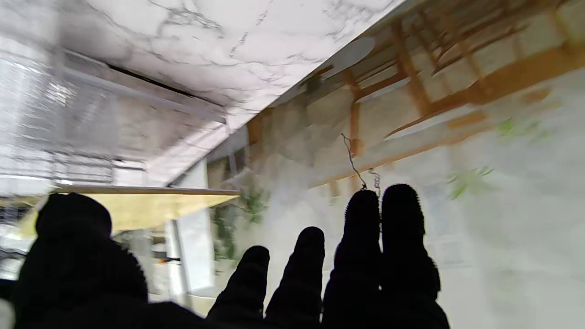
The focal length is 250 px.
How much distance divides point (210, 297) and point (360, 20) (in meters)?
1.028

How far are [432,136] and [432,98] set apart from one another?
8.3 cm

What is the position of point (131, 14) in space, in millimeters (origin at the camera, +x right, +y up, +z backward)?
(-174, 180, -277)

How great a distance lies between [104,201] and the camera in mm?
311

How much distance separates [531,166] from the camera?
0.386 m

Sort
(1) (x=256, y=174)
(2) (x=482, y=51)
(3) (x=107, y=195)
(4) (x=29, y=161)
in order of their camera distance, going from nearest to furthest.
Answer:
(3) (x=107, y=195)
(2) (x=482, y=51)
(4) (x=29, y=161)
(1) (x=256, y=174)

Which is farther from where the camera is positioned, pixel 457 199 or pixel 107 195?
pixel 457 199

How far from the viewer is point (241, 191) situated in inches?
35.61

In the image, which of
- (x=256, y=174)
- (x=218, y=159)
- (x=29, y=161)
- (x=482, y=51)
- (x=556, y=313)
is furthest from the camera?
(x=218, y=159)

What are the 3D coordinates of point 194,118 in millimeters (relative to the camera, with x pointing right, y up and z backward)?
(-193, 118, -520)

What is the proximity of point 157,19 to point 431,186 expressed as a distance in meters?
0.509

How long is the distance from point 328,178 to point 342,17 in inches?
15.09

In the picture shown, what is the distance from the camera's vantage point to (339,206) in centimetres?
61.0

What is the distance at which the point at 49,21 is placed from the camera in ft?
0.871

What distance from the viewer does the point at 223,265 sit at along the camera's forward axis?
935 millimetres

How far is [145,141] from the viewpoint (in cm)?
58.1

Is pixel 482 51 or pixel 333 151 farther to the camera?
pixel 333 151

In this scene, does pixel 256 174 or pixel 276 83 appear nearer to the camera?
pixel 276 83

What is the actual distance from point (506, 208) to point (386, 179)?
205mm

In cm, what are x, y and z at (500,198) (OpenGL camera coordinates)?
(34.9, -3.8, -40.4)

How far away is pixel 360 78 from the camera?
65.4cm

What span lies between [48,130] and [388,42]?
0.758m

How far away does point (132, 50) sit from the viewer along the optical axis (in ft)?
1.063
